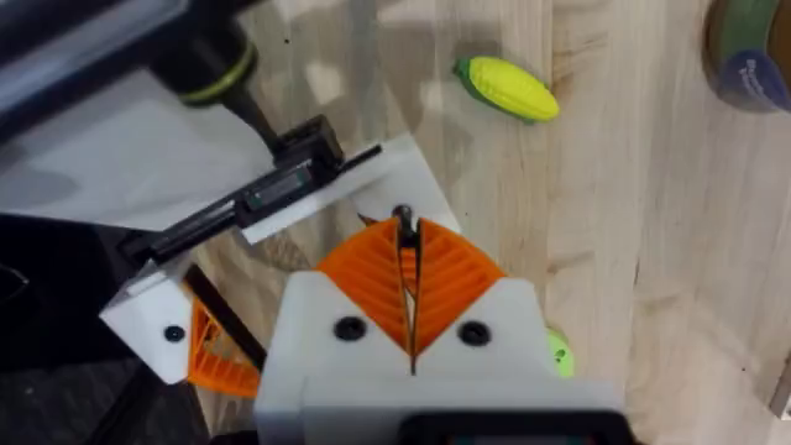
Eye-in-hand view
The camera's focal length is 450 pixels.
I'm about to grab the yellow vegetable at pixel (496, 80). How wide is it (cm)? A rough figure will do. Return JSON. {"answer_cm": 3}
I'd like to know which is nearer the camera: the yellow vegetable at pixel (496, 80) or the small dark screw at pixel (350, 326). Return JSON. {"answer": "small dark screw"}
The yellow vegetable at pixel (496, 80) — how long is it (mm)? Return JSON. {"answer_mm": 89}
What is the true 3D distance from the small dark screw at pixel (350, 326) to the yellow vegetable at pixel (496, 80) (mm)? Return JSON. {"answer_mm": 267}
